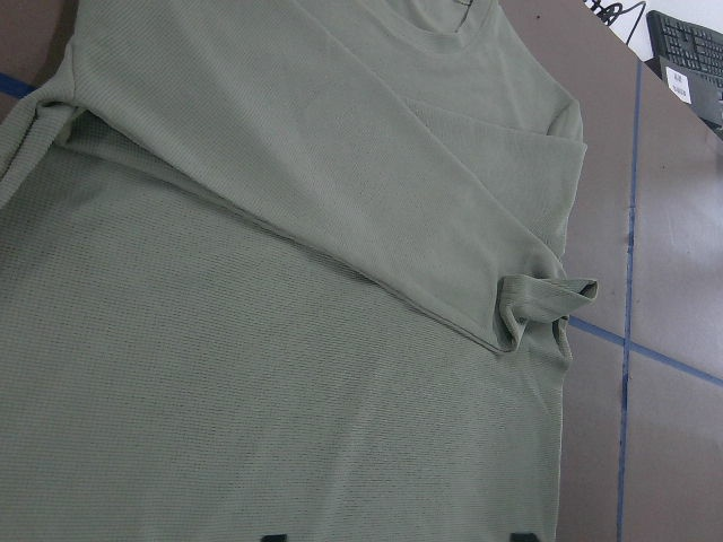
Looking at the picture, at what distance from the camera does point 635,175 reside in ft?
2.21

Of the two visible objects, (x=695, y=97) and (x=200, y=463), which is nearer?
(x=200, y=463)

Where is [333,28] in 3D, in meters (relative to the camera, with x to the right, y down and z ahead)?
(-0.022, -0.192, 0.410)

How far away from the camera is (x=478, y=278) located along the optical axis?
46.5cm

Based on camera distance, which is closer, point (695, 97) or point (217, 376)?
point (217, 376)

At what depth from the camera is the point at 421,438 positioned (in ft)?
1.35

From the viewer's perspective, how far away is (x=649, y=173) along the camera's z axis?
2.286 ft

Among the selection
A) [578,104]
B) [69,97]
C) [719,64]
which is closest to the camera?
[69,97]

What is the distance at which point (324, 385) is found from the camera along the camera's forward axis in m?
0.36

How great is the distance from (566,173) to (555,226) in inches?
2.65

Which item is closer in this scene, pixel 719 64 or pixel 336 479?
pixel 336 479

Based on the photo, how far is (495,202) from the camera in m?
0.49

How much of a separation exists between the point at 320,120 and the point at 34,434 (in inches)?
10.54

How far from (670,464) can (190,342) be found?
1.988ft

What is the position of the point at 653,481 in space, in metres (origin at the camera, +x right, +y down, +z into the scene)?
(0.339, 0.241, 0.608)

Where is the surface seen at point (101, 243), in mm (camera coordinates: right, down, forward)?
(-145, -17, 293)

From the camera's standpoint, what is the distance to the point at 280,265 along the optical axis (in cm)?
35.7

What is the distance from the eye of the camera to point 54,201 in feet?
0.93

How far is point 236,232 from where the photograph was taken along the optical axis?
1.119ft

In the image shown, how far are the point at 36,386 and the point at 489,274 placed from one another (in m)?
0.35

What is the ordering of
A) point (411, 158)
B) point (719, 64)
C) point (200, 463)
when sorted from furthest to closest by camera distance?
point (719, 64) > point (411, 158) > point (200, 463)

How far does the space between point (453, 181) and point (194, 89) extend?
231mm

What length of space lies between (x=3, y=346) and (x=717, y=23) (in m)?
1.52
